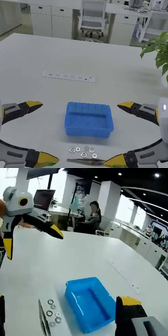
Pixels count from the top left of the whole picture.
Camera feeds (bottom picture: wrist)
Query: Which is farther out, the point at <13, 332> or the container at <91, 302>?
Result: container at <91, 302>
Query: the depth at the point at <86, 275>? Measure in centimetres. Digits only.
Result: 42.5
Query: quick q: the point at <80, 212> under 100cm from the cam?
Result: no
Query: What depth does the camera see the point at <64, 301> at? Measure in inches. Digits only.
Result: 10.9
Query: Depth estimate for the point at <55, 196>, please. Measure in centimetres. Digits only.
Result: 377.9
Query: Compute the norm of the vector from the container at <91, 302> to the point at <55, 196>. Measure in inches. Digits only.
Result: 178.2
